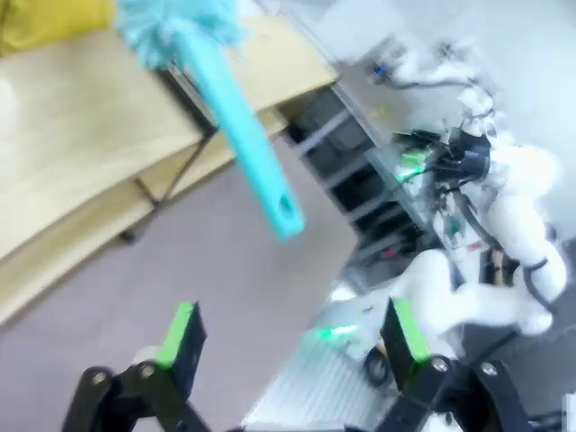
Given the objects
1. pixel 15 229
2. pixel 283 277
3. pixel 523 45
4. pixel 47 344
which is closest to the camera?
pixel 15 229

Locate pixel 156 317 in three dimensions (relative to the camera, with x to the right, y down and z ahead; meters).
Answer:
(-0.244, 0.178, 0.554)

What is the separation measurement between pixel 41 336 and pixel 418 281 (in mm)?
868

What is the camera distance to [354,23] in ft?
6.271

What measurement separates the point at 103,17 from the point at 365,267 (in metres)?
2.454

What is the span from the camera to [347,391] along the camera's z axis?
951mm

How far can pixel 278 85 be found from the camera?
0.494m

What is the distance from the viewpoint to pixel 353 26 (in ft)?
6.317

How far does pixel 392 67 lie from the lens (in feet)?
5.356

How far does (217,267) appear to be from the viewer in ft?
2.252

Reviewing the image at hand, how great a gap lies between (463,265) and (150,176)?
6.462ft

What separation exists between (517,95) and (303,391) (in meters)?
3.264

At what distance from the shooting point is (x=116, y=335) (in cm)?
49.1

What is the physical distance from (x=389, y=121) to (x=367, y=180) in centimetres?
77.4

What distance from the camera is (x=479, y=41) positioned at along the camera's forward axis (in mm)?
2379

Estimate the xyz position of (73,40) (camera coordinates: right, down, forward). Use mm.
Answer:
(-249, -209, 278)

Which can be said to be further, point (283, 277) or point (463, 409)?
point (283, 277)

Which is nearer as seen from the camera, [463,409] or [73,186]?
[463,409]

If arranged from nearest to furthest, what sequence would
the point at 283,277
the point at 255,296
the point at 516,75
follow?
the point at 255,296 → the point at 283,277 → the point at 516,75

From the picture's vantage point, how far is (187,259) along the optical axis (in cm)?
64.8

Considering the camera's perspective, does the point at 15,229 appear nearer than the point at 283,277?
Yes

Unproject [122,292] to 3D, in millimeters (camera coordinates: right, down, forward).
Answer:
(-299, 129, 532)

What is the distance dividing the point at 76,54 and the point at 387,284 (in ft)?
3.051
